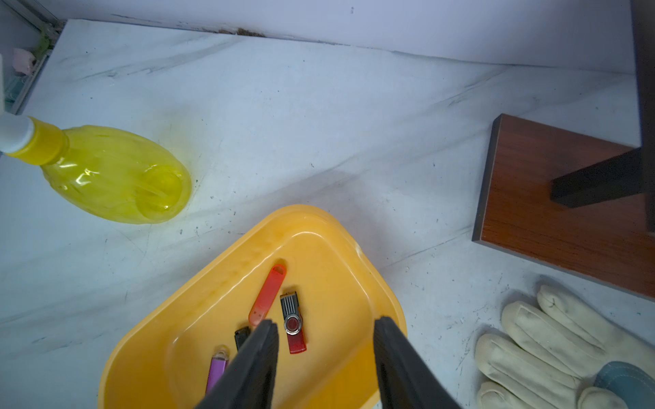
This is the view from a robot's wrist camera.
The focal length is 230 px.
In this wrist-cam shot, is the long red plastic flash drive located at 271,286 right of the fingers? no
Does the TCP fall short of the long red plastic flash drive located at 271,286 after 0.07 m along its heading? yes
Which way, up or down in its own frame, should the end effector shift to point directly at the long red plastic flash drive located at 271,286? down
